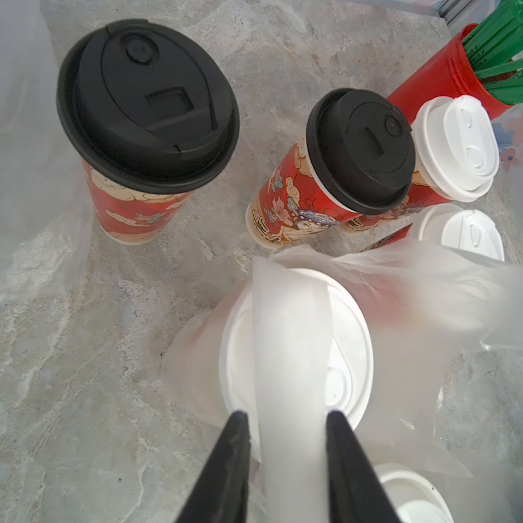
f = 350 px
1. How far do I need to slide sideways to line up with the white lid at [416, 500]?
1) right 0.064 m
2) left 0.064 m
1
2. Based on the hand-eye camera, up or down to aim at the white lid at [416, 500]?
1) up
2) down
2
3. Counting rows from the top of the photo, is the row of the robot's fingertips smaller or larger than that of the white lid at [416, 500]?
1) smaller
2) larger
1
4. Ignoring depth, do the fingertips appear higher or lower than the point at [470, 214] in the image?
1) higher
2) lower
2
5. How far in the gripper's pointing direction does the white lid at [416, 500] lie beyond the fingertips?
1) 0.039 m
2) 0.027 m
1
